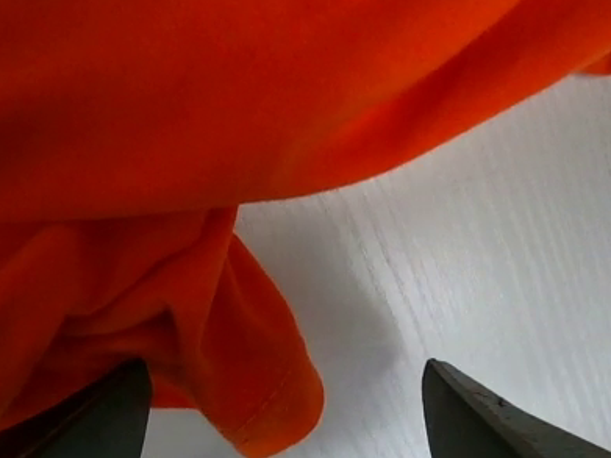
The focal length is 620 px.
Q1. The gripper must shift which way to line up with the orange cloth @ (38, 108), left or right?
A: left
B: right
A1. A

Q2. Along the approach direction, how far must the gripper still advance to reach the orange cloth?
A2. 0.5 inches

